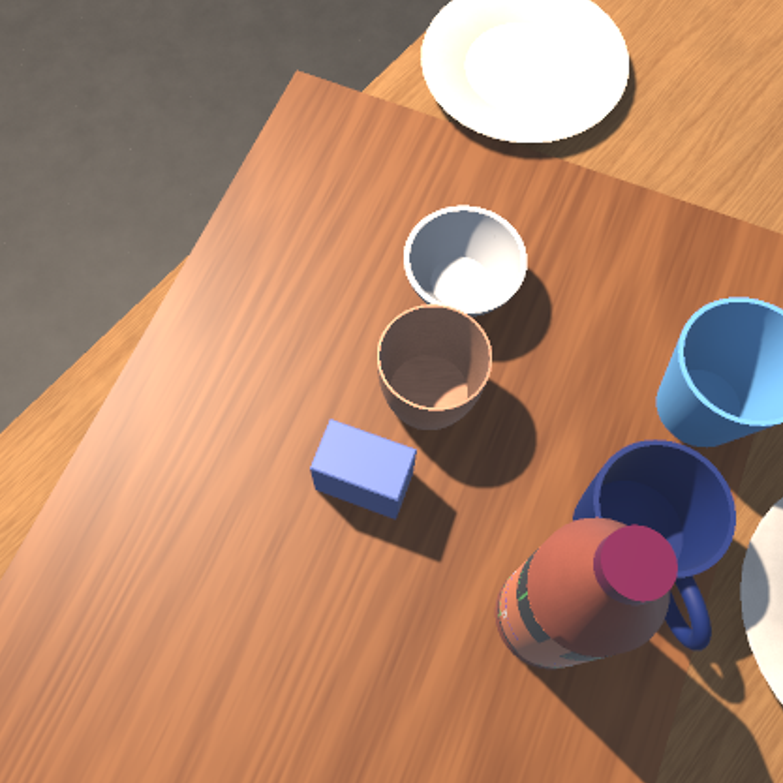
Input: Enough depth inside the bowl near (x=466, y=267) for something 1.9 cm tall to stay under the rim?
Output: yes
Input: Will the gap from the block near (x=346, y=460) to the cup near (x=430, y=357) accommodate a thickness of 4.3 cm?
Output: no
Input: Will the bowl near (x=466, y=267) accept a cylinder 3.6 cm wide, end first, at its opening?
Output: yes
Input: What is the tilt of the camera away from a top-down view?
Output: 21°
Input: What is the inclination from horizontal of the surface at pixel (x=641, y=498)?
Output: 0°
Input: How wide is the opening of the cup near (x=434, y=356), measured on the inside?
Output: 6.7 cm
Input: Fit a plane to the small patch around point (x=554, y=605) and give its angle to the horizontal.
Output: 66°
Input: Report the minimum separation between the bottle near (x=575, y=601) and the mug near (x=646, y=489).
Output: 0.6 cm
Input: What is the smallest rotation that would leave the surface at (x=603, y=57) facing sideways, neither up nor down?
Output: 77°
